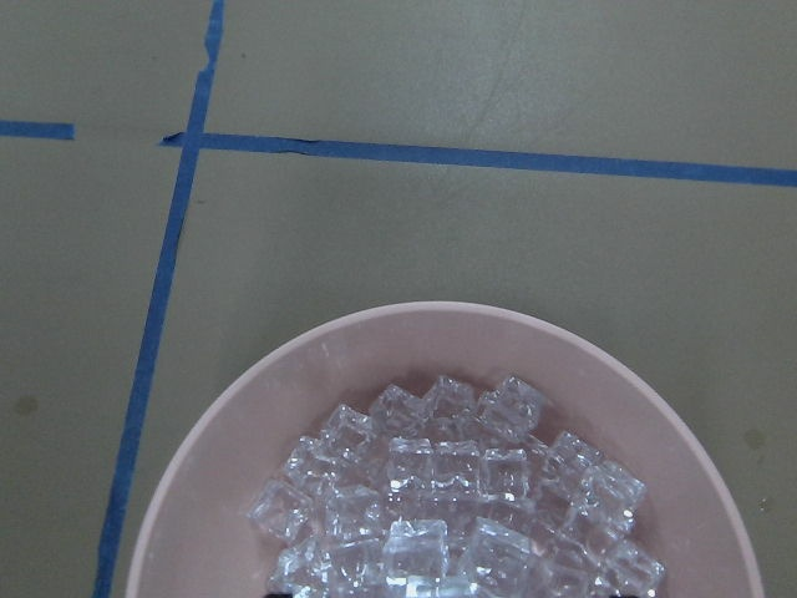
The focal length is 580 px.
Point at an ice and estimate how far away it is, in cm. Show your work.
Location: (280, 511)
Endpoints: (260, 498), (305, 525)
Apparent size = sqrt((305 - 260)^2 + (525 - 498)^2) = 52 px
True size: about 2.2 cm
Depth = focal length * true size / apparent size = 580 * 2.2 / 52 = 24.5 cm
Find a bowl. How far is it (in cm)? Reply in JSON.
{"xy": [197, 547], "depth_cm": 21.9}
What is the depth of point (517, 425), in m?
0.25
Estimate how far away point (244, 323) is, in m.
0.31
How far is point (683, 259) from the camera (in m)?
0.31
